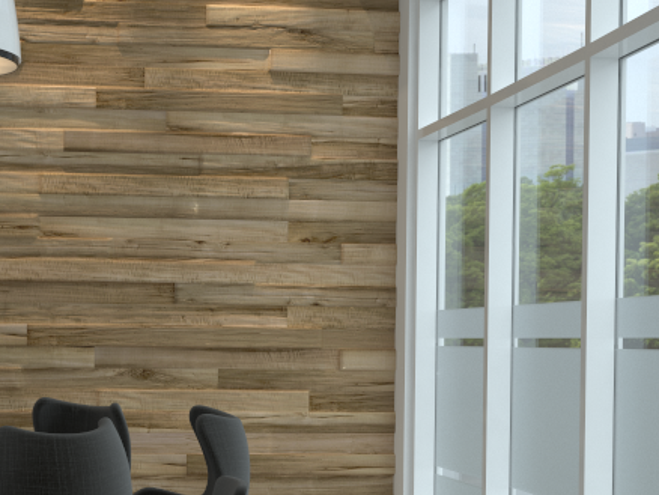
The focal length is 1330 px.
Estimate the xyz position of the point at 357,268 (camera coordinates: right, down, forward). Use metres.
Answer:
(0.22, 0.17, 10.72)

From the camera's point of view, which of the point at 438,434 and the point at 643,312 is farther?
the point at 438,434

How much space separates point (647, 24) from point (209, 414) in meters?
3.10

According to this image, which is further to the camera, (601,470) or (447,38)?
(447,38)

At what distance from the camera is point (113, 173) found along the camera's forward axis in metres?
10.5

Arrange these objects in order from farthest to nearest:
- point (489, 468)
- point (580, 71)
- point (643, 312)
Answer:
point (489, 468)
point (580, 71)
point (643, 312)

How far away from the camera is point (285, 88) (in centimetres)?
1073

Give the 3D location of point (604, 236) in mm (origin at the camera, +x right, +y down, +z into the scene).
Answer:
(1515, -53, 7433)

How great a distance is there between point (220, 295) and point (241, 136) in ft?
4.15

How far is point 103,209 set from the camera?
34.3ft

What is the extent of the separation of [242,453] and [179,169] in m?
3.61

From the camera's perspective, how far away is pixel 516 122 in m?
9.01

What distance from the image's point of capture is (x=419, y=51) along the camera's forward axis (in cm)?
1057

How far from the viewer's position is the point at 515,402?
29.0 ft

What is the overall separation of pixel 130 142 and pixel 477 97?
2.74 meters

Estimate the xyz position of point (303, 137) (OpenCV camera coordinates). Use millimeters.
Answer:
(-211, -861, 10682)

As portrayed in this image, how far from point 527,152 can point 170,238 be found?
10.2 feet

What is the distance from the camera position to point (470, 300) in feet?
32.0

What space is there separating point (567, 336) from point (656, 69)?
1.77m

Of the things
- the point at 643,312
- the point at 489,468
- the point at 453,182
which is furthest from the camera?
the point at 453,182

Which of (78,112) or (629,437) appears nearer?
(629,437)

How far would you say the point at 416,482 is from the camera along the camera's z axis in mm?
10333

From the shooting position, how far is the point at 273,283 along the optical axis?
34.8 ft
